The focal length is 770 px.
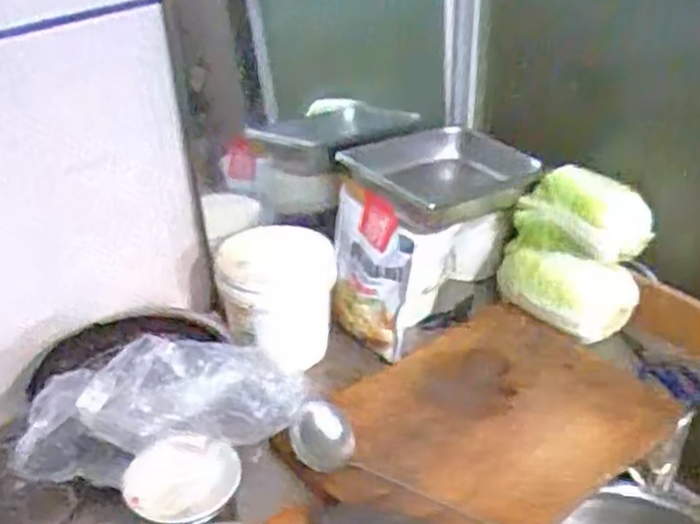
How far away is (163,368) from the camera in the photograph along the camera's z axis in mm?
1092

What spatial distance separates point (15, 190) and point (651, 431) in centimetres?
106.8

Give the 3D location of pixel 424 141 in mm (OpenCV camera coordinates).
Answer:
(150, -242, 1569)

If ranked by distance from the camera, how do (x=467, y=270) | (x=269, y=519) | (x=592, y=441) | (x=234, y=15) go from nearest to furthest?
(x=269, y=519) → (x=592, y=441) → (x=467, y=270) → (x=234, y=15)

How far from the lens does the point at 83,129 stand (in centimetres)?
123.7

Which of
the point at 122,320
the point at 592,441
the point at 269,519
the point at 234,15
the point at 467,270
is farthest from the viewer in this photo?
the point at 234,15

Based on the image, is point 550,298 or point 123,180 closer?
point 123,180

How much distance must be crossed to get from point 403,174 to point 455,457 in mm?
615

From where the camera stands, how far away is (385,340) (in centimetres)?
139.7

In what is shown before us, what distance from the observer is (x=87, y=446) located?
1.03 metres

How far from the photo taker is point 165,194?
4.352 feet

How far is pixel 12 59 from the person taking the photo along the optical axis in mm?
1121

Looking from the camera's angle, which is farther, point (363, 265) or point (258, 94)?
point (258, 94)

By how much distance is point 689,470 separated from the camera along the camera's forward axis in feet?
5.58

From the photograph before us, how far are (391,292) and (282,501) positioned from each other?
0.40 m

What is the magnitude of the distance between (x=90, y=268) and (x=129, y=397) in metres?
0.41

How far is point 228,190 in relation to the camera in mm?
1594

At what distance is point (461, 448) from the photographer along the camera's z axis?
3.898 feet

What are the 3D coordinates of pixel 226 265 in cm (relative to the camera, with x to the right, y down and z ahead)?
(-22.5, 0.5, 139.9)

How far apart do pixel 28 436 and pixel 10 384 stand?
0.902ft

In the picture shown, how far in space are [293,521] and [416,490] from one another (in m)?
0.18

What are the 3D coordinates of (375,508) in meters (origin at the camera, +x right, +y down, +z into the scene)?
(0.036, 0.350, 1.102)

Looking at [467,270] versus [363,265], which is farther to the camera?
[467,270]
